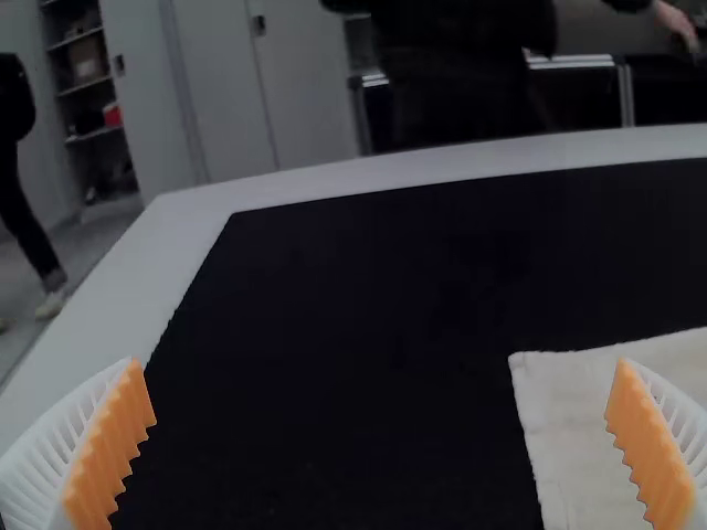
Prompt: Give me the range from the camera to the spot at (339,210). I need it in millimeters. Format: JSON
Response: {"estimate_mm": 833}

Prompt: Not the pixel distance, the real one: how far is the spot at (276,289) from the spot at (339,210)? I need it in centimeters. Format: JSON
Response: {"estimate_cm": 22.7}

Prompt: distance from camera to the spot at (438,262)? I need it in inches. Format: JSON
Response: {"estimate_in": 25.4}

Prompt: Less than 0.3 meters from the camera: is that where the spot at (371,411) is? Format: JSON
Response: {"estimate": false}

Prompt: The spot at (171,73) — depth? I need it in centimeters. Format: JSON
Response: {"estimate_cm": 320.9}

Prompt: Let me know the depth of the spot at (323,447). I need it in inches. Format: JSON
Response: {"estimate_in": 16.0}

